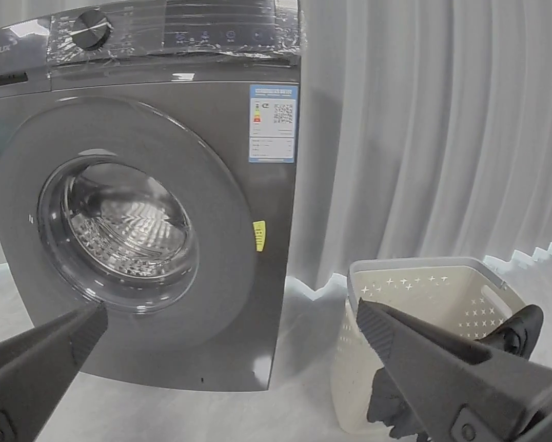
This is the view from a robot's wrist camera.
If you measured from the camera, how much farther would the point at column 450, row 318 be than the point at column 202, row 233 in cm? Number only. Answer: 28.4
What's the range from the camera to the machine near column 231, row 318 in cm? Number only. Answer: 46.1
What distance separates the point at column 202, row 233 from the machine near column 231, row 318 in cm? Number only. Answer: 16.5
